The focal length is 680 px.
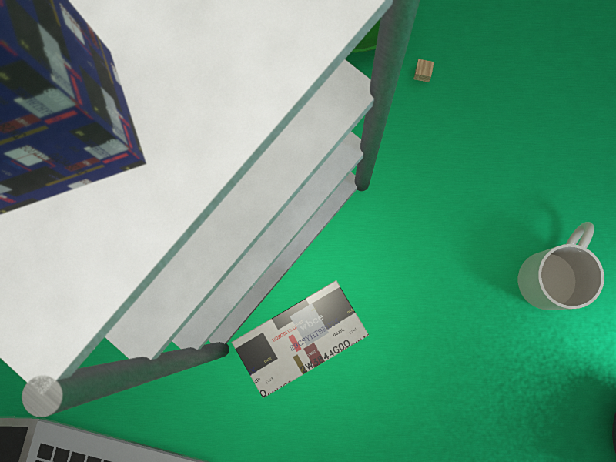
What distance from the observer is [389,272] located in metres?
0.803

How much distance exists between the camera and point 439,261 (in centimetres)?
80.3

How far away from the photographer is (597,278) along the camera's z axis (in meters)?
0.725

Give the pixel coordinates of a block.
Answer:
[423,70]

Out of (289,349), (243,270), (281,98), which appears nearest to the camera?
(281,98)

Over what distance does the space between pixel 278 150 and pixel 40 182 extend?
0.701 feet

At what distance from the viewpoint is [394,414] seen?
2.565ft

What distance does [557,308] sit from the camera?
736 millimetres

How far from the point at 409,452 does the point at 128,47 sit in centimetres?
59.9

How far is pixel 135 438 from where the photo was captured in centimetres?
78.8

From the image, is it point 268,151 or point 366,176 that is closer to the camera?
point 268,151

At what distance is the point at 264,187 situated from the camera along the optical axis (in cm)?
47.7

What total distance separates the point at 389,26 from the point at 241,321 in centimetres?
48.8

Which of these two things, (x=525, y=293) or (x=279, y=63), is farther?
(x=525, y=293)

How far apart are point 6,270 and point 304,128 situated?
23.5 centimetres

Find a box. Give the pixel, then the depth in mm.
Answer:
[299, 339], 728 mm

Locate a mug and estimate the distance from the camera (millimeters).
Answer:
(563, 274), 792 millimeters

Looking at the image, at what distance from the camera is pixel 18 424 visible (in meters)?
0.764

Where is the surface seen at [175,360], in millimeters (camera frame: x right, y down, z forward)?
(-102, 100, 524)

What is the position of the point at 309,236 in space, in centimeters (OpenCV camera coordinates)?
(0.2, 0.6, 79.6)
